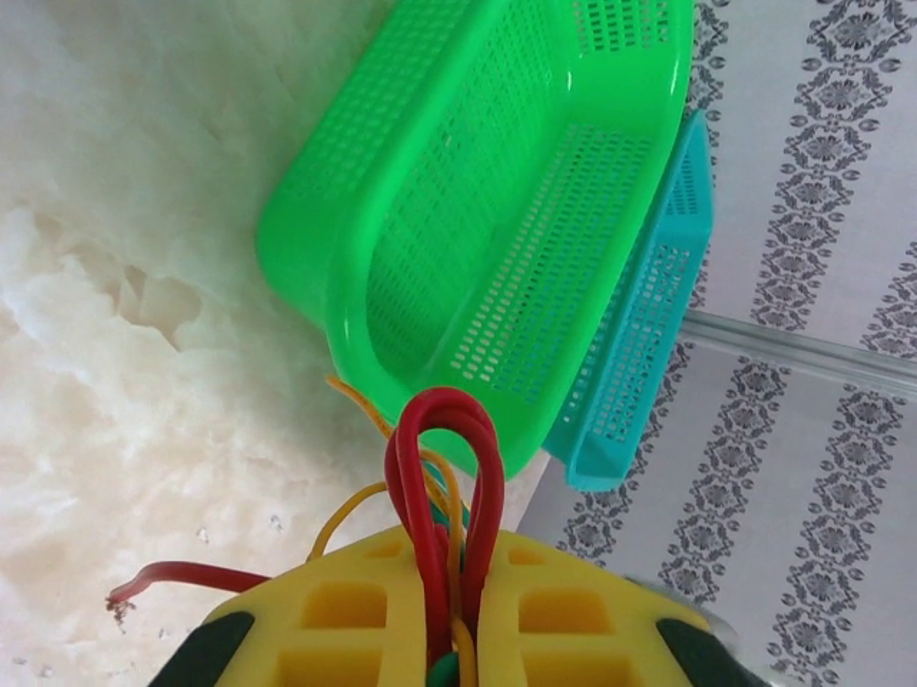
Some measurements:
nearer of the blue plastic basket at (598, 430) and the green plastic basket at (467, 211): the green plastic basket
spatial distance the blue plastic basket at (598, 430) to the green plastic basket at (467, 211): 38.3 cm
